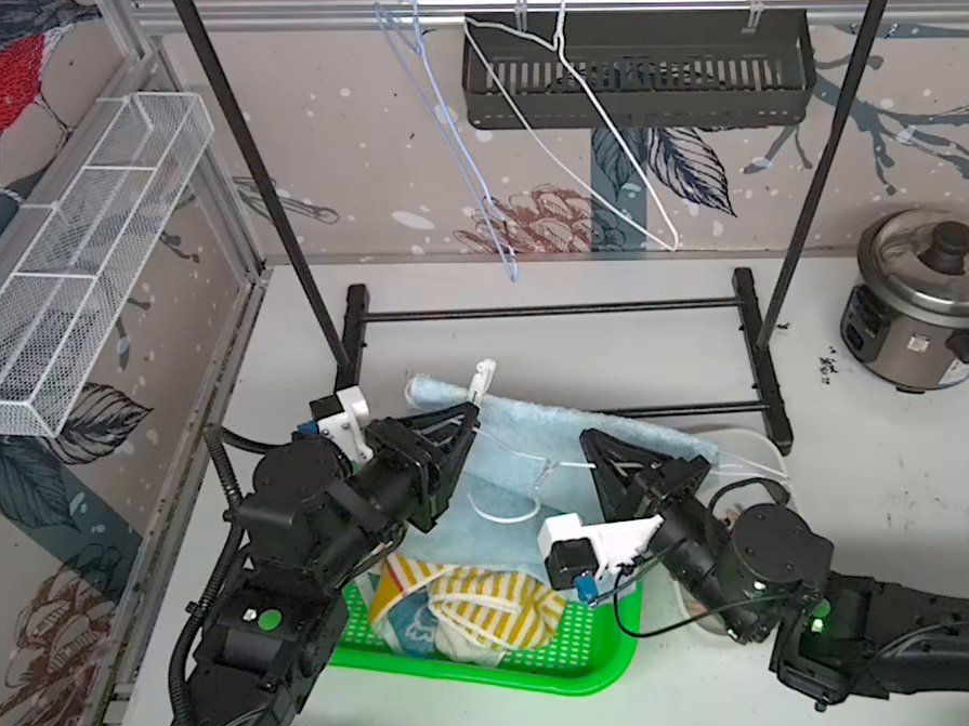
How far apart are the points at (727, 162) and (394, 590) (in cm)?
74.3
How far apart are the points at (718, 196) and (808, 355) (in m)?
0.28
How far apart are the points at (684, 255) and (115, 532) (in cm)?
87.9
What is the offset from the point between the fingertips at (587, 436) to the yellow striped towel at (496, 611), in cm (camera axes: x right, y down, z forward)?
-9.5, 20.2, 13.4
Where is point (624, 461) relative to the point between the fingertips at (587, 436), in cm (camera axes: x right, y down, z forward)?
3.2, 2.1, -0.6
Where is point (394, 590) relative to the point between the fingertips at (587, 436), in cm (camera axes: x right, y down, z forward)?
-19.9, 17.7, 12.7
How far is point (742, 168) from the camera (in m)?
1.17
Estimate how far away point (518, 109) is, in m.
0.85
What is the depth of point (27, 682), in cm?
79.3
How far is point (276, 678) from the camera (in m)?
0.52
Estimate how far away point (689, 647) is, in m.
0.85
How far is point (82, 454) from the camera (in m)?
0.90
